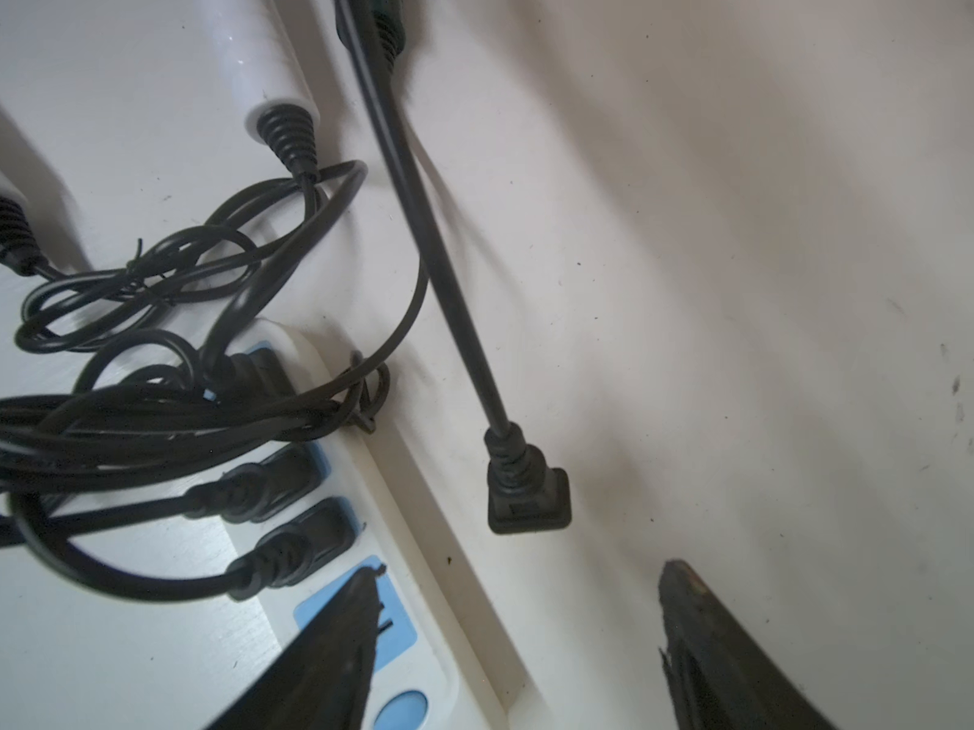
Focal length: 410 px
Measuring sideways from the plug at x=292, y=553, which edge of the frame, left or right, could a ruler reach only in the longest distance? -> Right
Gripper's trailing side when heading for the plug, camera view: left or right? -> Right
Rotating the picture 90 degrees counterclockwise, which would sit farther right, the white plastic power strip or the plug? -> The white plastic power strip
